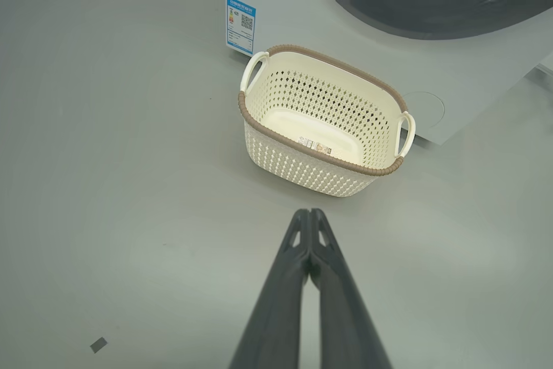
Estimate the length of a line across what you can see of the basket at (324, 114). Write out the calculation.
Actual size ≈ 25.2 cm
Edge pixels: (296, 184), (346, 63)
Size in the image = sqrt((346 - 296)^2 + (184 - 63)^2) = 131 px
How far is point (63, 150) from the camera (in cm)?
42.5
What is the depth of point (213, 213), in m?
0.441
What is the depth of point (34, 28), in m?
0.525
